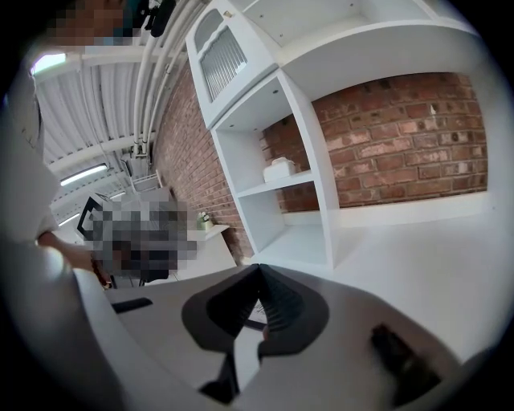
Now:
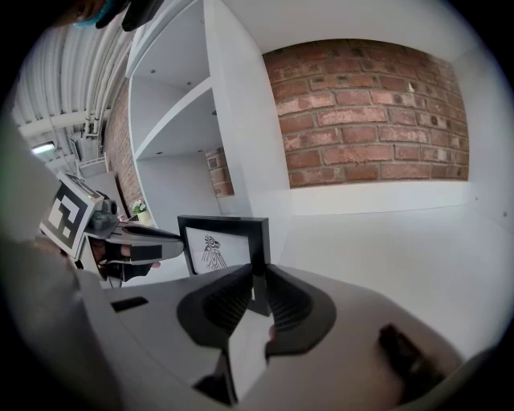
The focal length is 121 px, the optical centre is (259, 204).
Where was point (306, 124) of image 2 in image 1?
[349, 158]
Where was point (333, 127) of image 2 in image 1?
[370, 158]
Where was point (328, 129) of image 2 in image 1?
[366, 161]
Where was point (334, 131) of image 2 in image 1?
[370, 161]
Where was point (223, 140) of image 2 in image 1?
[320, 206]
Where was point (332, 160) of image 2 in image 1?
[369, 184]
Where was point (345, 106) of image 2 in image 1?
[378, 140]
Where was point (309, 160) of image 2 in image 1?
[352, 184]
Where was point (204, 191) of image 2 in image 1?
[275, 210]
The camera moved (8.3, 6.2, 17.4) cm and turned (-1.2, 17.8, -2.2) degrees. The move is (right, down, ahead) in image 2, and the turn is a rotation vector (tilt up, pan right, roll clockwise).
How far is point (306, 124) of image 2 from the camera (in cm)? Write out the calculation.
Match in image 1: (349, 158)
Lens distortion: too large to triangulate
Depth ≈ 32.5 cm
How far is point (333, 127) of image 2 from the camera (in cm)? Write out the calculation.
Match in image 1: (370, 158)
Lens distortion: too large to triangulate
Depth ≈ 29.8 cm
